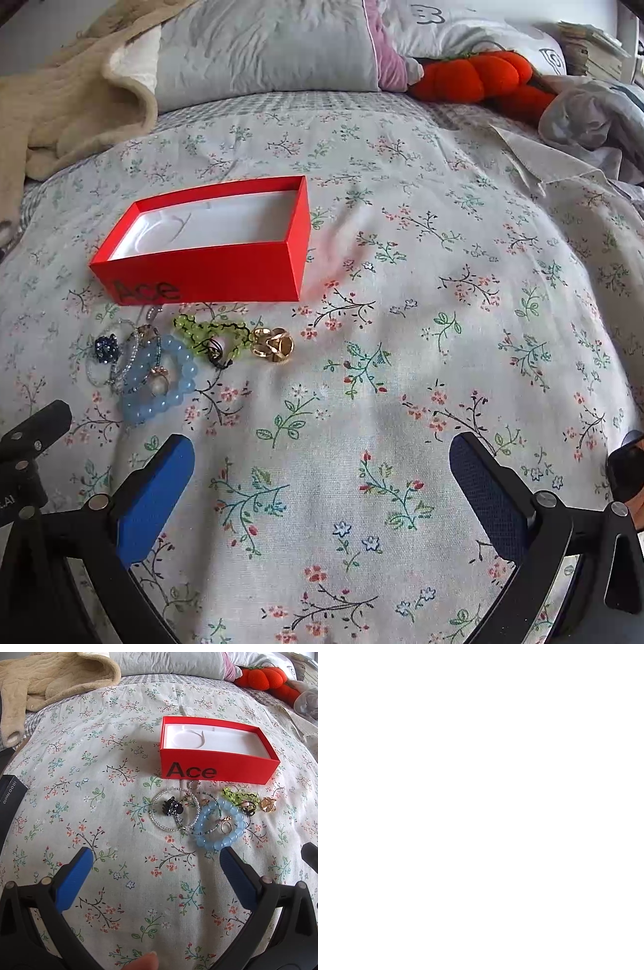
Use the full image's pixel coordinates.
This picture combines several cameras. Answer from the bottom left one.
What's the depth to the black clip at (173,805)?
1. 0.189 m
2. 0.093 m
1
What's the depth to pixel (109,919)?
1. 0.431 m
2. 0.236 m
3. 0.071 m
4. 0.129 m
4
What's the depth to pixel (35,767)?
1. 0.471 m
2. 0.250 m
2
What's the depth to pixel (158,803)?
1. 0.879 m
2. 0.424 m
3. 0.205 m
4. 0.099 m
3
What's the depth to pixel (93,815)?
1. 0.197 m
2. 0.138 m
1
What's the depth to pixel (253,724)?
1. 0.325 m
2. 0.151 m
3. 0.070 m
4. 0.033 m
1
